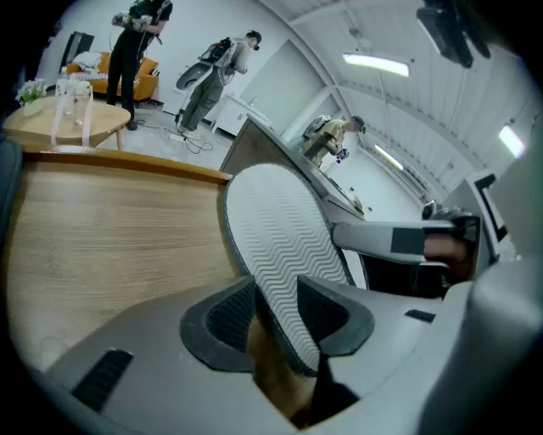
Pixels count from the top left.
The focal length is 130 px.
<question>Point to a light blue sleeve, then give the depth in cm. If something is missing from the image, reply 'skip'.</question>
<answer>skip</answer>
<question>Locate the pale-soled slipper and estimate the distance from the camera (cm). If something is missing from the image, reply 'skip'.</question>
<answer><277, 229>, 13.1 cm</answer>
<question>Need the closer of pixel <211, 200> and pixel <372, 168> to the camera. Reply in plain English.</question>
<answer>It's pixel <211, 200>.</answer>
